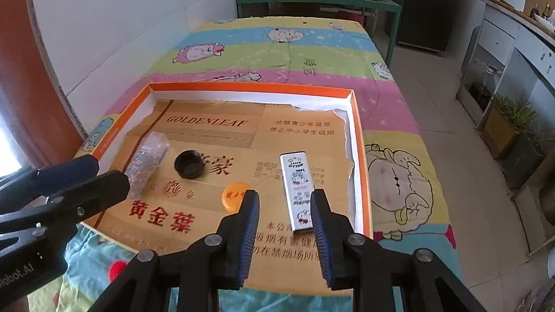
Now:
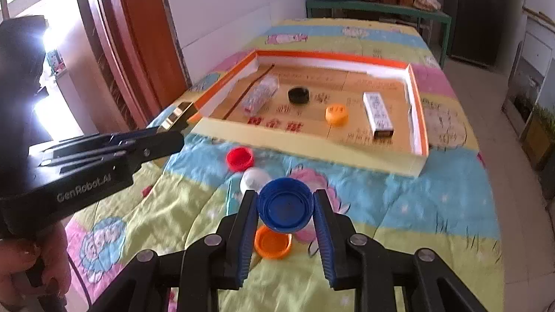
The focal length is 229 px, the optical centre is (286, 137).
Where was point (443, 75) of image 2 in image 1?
[399, 93]
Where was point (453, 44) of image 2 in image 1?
[400, 30]
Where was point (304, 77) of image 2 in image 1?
[204, 122]
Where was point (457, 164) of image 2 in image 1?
hidden
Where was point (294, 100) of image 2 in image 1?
[183, 173]
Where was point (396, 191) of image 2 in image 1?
out of view
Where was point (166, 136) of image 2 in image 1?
moved
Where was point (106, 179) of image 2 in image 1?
on the gripper
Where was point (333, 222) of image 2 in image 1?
on the gripper
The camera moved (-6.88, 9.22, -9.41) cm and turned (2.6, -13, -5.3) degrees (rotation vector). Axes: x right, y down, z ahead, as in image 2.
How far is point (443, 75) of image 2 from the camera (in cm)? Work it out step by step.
Match in image 1: (399, 93)
Lens distortion: too large to triangulate
Depth ≈ 38.1 cm
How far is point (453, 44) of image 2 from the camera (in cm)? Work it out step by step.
Match in image 1: (400, 30)
Lens distortion: too large to triangulate
Depth ≈ 159.8 cm
